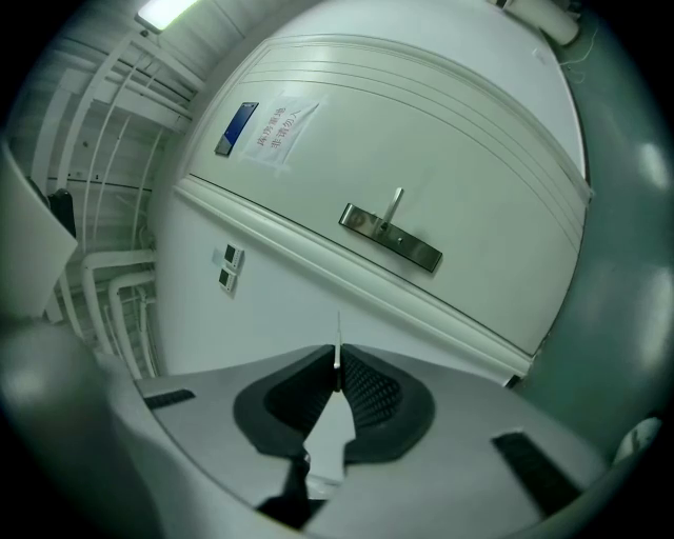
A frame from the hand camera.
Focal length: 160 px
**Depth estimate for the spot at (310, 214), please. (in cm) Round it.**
around 49 centimeters

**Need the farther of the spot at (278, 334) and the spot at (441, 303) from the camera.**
the spot at (278, 334)

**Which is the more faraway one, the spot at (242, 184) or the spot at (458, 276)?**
the spot at (242, 184)

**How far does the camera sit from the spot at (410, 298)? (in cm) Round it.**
around 46 centimeters

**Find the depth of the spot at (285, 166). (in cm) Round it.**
around 48 centimeters

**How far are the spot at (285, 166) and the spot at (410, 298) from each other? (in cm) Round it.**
around 59 centimeters

